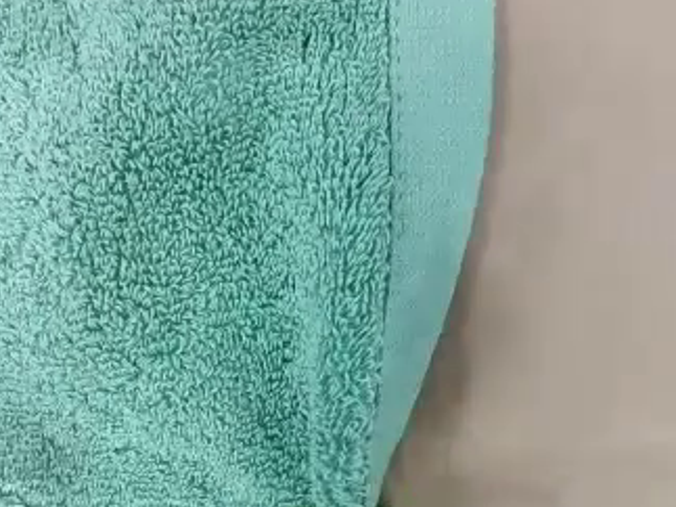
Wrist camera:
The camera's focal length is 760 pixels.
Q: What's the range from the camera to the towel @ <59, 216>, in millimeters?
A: 142
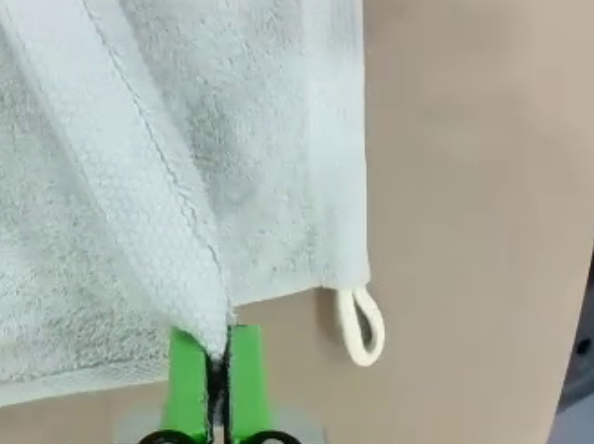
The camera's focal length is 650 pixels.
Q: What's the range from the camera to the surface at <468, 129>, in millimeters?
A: 223
